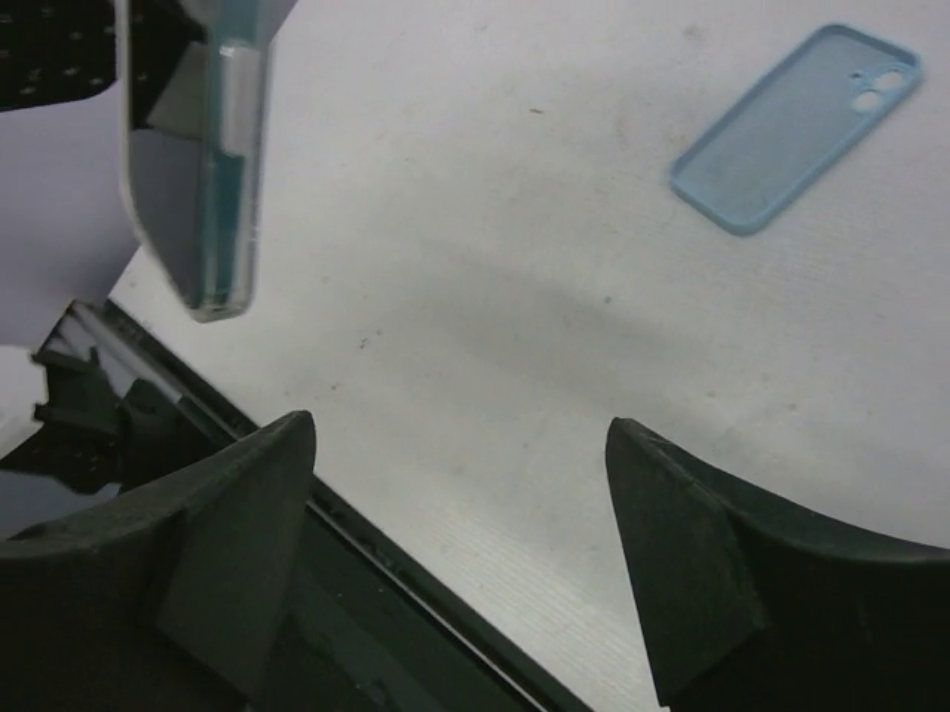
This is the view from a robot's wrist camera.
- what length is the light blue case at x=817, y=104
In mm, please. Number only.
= 154
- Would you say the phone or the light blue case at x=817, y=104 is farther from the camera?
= light blue case
